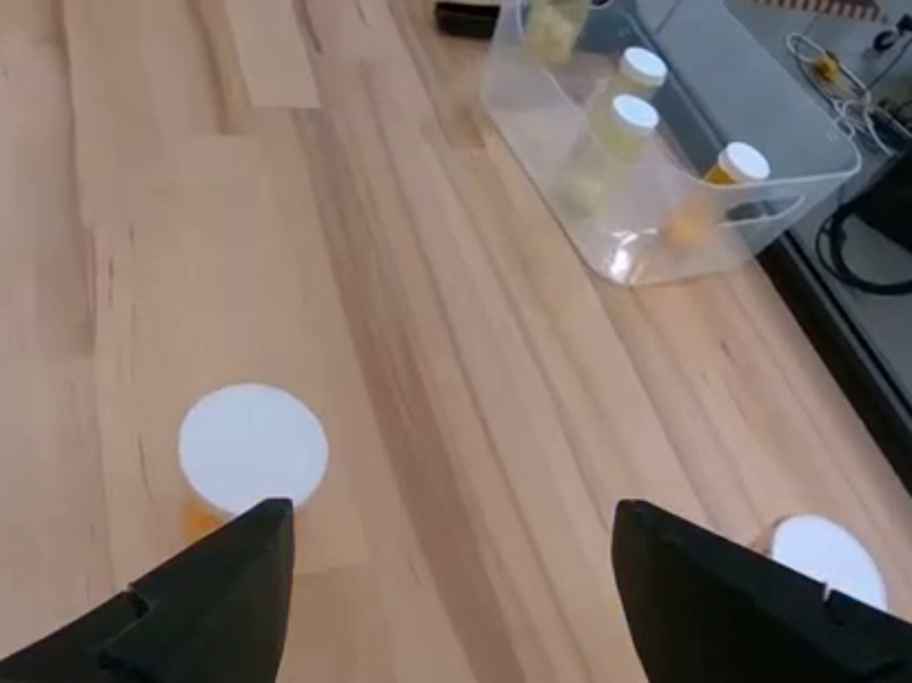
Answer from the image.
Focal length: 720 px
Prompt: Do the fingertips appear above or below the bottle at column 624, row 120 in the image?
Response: Below

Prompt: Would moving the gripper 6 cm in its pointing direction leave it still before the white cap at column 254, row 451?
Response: Yes

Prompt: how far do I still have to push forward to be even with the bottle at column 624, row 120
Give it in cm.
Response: 30.7

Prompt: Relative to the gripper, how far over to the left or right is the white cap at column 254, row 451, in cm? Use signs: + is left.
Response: +5.4

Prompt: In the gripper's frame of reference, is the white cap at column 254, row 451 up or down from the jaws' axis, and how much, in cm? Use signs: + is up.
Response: -3.4

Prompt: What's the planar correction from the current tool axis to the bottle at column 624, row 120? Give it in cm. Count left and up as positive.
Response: -10.8, +6.3

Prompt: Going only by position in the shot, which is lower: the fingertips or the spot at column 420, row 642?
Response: The spot at column 420, row 642

